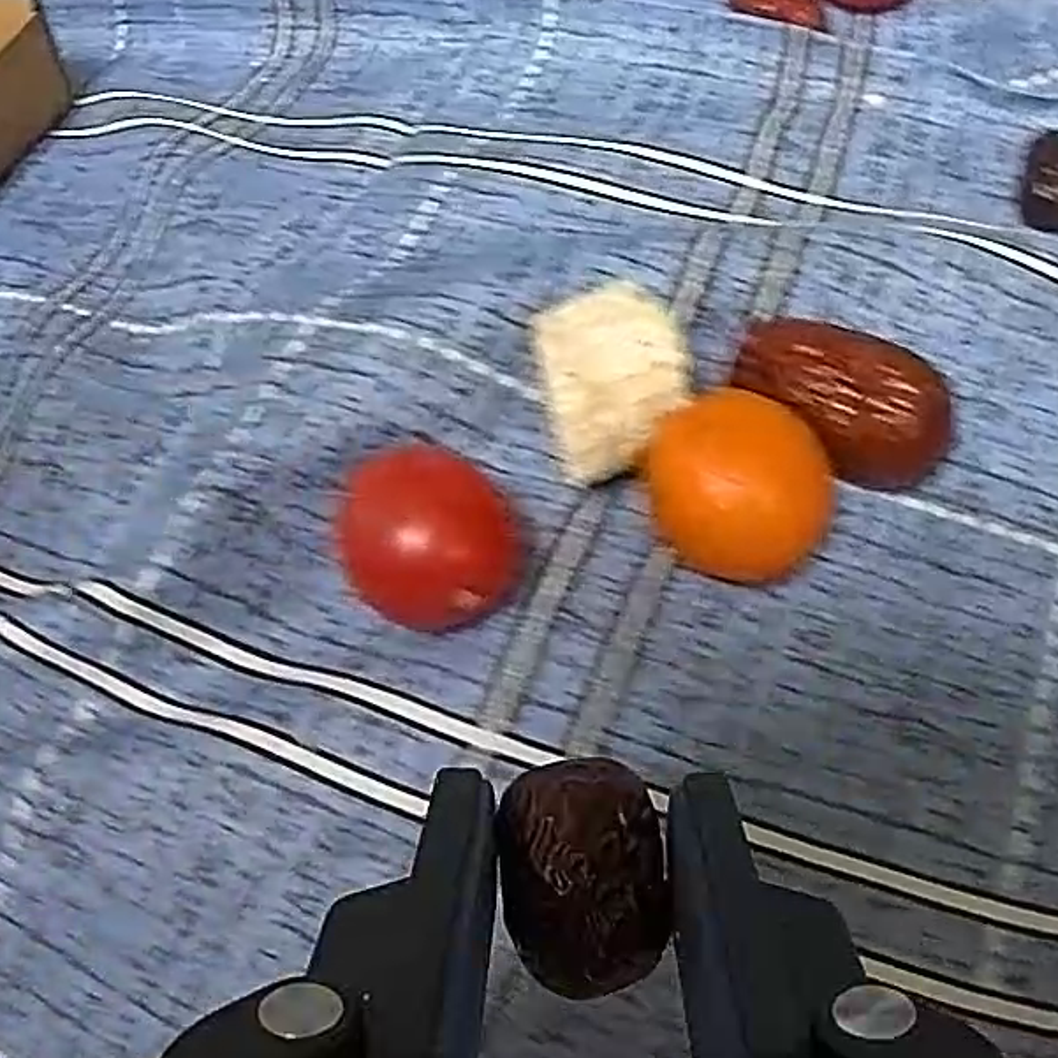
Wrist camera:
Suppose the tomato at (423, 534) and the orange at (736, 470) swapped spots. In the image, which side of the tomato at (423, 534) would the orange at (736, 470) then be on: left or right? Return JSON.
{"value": "left"}

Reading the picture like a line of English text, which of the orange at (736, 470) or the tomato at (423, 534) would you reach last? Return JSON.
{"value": "the orange"}

